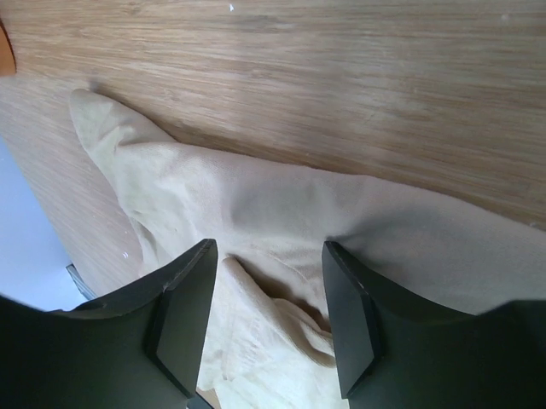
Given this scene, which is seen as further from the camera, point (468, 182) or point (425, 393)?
point (468, 182)

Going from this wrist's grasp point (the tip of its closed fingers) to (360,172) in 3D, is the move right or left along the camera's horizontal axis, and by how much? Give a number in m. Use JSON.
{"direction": "right", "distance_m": 0.034}

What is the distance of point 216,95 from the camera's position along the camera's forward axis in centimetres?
15.2

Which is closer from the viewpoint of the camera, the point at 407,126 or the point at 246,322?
the point at 407,126

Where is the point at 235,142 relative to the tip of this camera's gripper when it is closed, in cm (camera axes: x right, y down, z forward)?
(-1.6, -4.7, 1.0)

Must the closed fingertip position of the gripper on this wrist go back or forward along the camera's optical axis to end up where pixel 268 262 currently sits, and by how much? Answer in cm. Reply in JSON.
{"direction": "forward", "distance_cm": 2.8}

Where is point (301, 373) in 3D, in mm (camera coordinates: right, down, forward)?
(18, 114, 223)

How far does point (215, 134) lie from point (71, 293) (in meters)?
0.821

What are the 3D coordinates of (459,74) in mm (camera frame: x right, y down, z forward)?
(49, -34, 87)

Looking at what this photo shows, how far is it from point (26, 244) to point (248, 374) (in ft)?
2.081

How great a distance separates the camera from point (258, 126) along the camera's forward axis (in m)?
0.144

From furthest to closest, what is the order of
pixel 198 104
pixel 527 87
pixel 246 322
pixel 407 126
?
pixel 246 322 > pixel 198 104 > pixel 407 126 > pixel 527 87

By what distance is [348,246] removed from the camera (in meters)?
0.136

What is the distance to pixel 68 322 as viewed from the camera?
0.148 feet

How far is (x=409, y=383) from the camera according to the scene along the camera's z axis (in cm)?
6.1

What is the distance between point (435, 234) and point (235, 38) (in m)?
0.103

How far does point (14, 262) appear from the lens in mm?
676

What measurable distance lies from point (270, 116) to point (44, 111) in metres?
0.290

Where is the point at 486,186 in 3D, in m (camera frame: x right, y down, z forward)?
(0.062, -0.005, 0.097)

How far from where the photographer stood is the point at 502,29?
77 millimetres

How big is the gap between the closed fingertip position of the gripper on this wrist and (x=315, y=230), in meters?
0.022

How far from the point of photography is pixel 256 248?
177 millimetres

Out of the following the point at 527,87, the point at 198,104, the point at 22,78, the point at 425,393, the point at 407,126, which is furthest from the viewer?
the point at 22,78

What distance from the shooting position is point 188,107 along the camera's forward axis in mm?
170

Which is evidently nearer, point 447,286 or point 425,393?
point 425,393

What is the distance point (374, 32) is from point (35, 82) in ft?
1.056

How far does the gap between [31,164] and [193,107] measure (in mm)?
424
